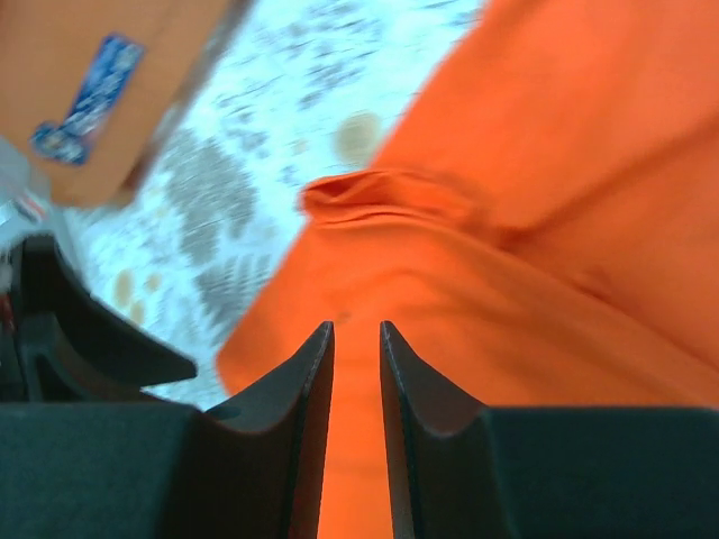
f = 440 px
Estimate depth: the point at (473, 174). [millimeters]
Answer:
236
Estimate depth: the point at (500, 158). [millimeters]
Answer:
227
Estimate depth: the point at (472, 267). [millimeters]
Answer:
224
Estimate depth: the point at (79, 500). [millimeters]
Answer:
30
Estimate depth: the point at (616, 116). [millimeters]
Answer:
195
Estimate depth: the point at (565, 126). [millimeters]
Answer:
208
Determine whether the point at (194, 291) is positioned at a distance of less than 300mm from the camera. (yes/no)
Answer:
no
